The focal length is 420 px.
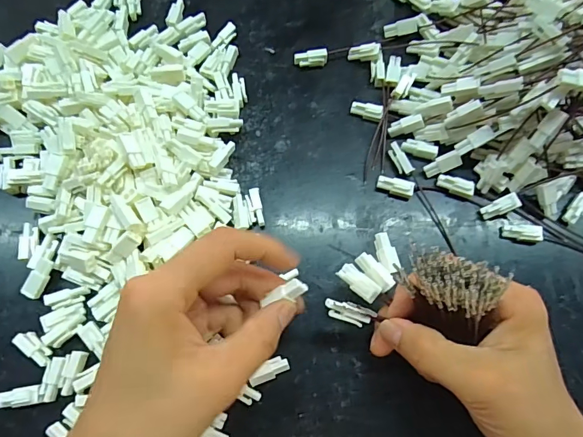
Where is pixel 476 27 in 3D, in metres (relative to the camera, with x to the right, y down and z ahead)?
(0.134, -0.138, 0.307)

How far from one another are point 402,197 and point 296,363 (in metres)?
0.134

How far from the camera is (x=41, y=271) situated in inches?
10.57

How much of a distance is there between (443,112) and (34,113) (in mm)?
288

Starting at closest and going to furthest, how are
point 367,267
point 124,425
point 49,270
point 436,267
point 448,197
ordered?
point 124,425, point 436,267, point 367,267, point 49,270, point 448,197

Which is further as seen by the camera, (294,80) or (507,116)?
(294,80)

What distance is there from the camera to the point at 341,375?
0.860ft

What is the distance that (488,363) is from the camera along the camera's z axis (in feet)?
0.658

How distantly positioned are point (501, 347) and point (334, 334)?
0.324ft

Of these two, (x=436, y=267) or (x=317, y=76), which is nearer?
(x=436, y=267)

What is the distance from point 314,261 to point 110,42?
22.4cm

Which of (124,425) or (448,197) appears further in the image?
(448,197)

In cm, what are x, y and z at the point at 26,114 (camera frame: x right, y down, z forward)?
(-18.9, -7.5, 30.3)

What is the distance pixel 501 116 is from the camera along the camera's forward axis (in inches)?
11.01

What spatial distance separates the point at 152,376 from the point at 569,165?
0.968ft

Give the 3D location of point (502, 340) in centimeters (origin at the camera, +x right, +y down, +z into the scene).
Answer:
(10.3, 6.0, 20.8)

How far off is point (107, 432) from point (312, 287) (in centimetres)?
14.6

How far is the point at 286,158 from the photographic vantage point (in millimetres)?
308

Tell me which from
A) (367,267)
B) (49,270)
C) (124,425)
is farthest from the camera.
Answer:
(49,270)

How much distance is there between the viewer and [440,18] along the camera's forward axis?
338mm

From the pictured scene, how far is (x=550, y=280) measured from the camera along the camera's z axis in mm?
286

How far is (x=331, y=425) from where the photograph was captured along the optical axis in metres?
0.252

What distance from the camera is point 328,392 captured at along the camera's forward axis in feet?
0.848
